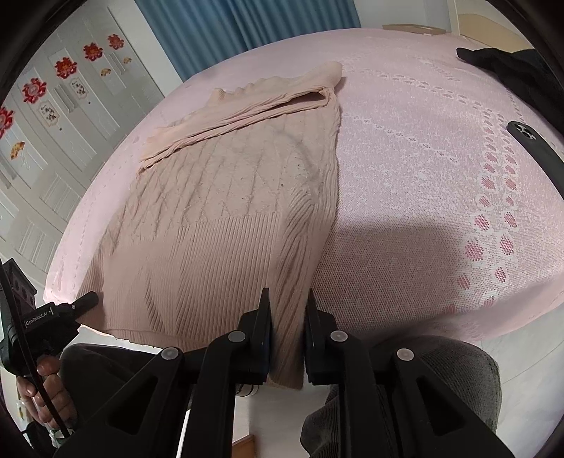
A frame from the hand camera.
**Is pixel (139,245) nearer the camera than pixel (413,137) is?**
No.

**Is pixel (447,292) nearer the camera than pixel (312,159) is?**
Yes.

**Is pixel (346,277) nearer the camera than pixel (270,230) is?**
Yes.

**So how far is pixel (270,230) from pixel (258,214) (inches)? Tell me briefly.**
Somewhere around 0.9 inches.

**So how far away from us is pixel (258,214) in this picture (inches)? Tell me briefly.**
About 6.8 inches from the camera.

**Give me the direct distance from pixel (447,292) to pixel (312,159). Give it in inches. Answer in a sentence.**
My estimate is 6.1 inches.

